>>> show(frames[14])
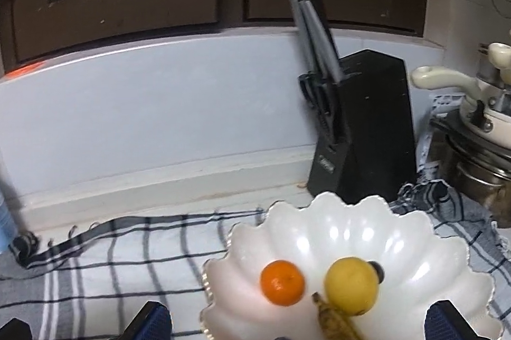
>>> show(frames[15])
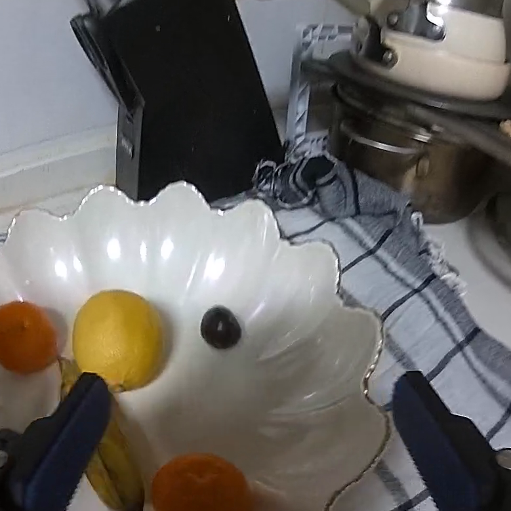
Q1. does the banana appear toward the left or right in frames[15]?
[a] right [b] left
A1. b

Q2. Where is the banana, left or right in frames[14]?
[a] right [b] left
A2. a

